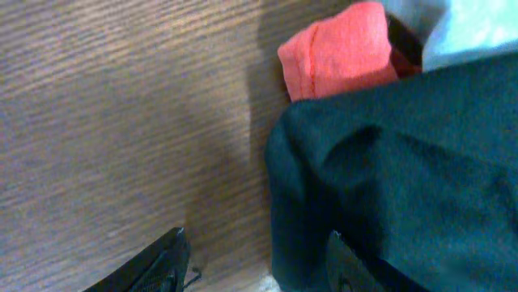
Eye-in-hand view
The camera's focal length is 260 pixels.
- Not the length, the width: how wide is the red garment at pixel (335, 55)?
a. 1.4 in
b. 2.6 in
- a. 1.4 in
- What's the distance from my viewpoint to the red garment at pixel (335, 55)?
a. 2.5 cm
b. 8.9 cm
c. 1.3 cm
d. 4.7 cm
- b. 8.9 cm
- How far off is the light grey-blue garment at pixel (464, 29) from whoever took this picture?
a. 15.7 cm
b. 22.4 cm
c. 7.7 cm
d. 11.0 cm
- c. 7.7 cm
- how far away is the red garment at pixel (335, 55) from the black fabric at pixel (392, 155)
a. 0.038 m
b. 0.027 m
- a. 0.038 m
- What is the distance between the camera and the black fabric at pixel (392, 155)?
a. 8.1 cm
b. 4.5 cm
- a. 8.1 cm
